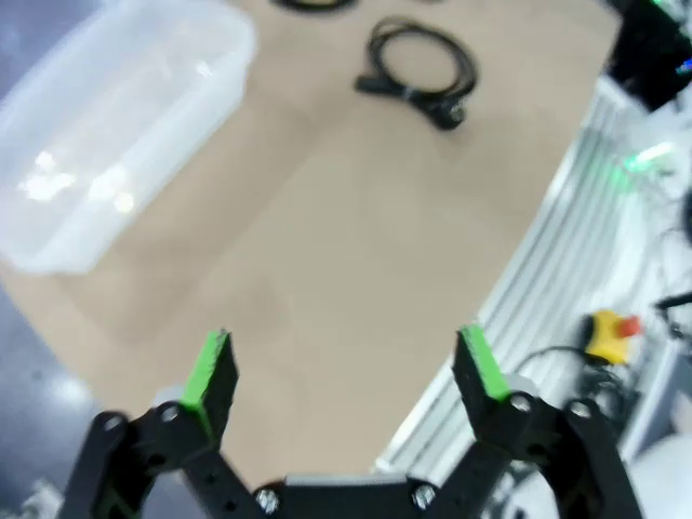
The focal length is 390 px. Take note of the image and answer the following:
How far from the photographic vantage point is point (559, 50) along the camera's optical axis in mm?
559

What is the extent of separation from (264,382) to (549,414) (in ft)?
1.083

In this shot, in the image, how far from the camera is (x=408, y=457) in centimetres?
52.8

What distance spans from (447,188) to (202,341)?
1.081 feet

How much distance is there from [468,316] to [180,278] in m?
0.322

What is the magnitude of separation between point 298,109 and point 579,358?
60.1cm

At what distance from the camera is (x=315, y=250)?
1.383 feet

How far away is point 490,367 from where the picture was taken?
11.5 centimetres

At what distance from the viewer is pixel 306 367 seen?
0.394 metres

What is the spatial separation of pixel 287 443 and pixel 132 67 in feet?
1.659

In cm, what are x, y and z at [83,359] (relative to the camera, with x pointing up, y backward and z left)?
(-10.4, -36.0, 29.0)

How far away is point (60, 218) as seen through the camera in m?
0.378

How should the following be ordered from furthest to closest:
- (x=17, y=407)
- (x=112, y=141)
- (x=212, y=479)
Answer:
(x=17, y=407) > (x=112, y=141) > (x=212, y=479)

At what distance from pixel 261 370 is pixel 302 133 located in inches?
10.82

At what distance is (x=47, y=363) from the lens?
3.686ft

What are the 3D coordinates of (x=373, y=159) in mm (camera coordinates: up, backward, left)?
(126, -454, -34)

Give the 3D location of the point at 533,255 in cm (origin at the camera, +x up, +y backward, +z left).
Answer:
(1.7, -61.9, -32.3)

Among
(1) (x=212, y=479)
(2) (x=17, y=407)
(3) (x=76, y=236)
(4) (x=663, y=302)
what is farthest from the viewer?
(2) (x=17, y=407)

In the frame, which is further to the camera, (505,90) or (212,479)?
(505,90)

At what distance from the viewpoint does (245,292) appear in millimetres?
402

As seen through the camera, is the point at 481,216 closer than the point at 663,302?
Yes

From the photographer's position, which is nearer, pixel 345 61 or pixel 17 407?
pixel 345 61

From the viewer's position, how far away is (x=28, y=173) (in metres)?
0.373
